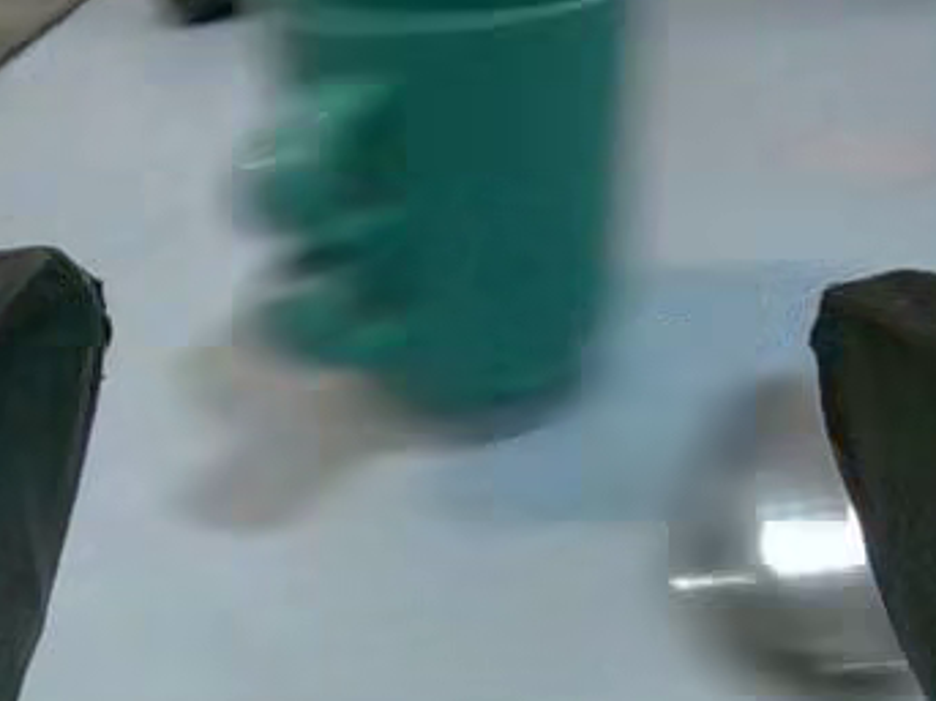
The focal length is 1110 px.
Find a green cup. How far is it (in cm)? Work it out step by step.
Pixel: (435, 167)
Edge pixels: (259, 155), (613, 180)
Size in the image = √((613 − 259)² + (180 − 155)²) = 355 px
True size ≈ 7.0 cm
Depth = focal length × true size ÷ size in the image = 1110 × 7.0 ÷ 355 = 21.9 cm
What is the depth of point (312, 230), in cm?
20.2
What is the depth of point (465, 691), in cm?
16.9
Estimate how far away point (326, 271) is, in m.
0.210
